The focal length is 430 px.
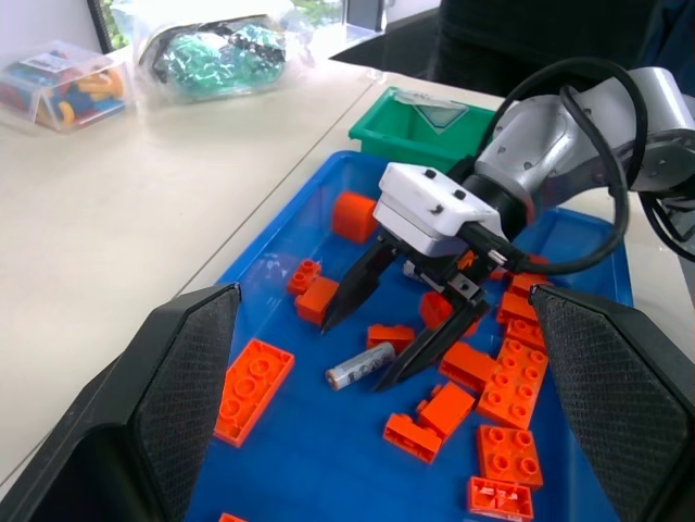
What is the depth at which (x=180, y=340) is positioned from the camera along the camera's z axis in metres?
0.069

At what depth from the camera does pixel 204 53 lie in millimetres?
559

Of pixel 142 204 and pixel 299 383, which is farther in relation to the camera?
pixel 142 204

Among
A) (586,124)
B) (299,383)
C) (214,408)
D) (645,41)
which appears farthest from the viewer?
(645,41)

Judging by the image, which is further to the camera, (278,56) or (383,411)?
(278,56)

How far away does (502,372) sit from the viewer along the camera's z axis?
0.861ft

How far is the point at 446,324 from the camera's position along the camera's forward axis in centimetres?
24.7

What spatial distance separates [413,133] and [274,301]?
29.1 cm

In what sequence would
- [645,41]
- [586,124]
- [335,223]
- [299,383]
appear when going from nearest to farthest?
[586,124] < [299,383] < [335,223] < [645,41]

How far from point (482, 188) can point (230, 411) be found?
189 mm

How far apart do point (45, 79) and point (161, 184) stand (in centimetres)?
21.7

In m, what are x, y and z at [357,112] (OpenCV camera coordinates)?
(0.016, -0.212, 0.596)

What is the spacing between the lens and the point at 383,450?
234 millimetres

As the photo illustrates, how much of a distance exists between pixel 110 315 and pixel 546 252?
0.331 metres

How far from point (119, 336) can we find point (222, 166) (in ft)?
0.769

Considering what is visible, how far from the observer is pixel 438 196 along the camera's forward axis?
0.203m

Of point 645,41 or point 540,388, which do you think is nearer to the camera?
point 540,388

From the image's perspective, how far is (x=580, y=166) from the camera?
240mm

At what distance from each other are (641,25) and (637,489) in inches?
36.41

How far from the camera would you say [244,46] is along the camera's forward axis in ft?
1.912

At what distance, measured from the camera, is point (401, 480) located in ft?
0.732

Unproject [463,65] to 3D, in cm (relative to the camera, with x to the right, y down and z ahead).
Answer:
(23.2, -39.5, 84.2)

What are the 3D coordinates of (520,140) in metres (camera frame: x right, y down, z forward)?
(0.101, -0.072, 0.247)
